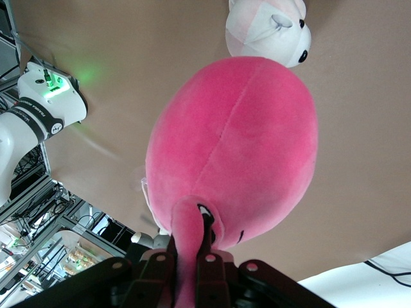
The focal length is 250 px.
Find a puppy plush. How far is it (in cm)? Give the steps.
Pixel: (269, 29)
Opposite edges: (225, 34), (310, 34)
Span in pixels = 310 - 225 = 85 px
True span ≈ 10.5 cm
Distance = focal length × true span / span in pixels = 250 × 10.5 / 85 = 30.9 cm
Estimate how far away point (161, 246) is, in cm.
113.3
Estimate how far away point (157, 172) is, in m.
0.167
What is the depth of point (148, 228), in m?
1.244
